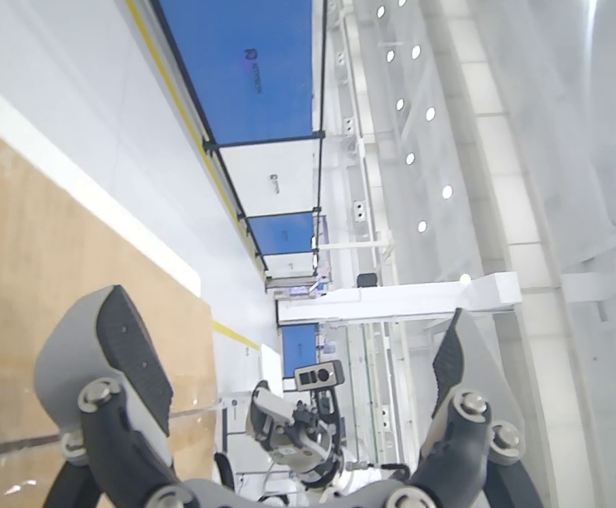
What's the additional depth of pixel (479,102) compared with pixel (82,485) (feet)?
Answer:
16.5 feet, approximately.
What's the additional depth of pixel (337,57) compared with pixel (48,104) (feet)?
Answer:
18.3 feet, approximately.
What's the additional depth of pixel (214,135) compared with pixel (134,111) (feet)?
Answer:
3.8 feet, approximately.
